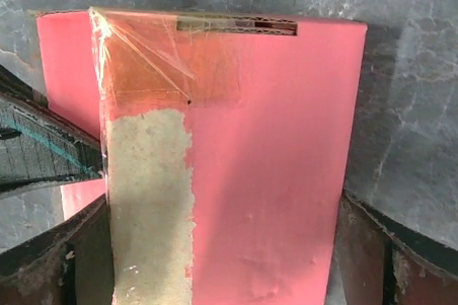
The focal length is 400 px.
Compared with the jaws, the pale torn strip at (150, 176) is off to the left.
